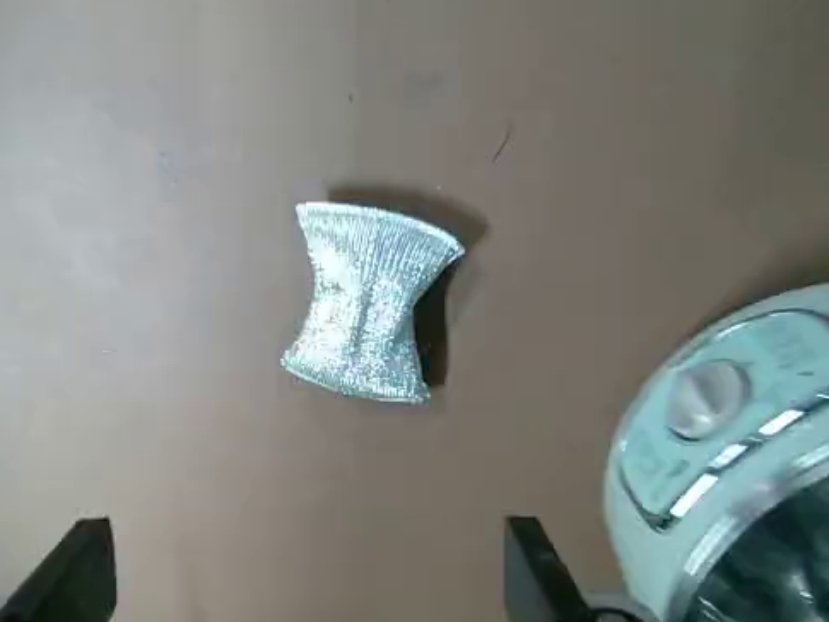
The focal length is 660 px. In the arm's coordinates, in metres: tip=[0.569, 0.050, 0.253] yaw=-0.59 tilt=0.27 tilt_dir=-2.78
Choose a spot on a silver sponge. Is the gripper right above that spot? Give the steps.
Silver sponge: pixel (376, 258)
Where the gripper would land: (401, 257)
Offset right in the picture ≈ -0.014 m
Offset up in the picture ≈ -0.001 m
Picture right, in the arm's axes = (cos(yaw), sin(yaw)) = (cos(-0.59), sin(-0.59)) = (0.831, -0.556)
Picture up, in the arm's axes = (-sin(yaw), cos(yaw)) = (0.556, 0.831)
Move = offset right × picture right + offset up × picture up = -0.014 × (0.831, -0.556) + (-0.001) × (0.556, 0.831) = (-0.012, 0.007) m
Target = tip + move = (0.569, 0.050) + (-0.012, 0.007) = (0.557, 0.057) m
Distance to move = √((-0.012)² + 0.007²) = 0.014 m
Lined up (within 0.02 m)? 0.014 < 0.02, so yes
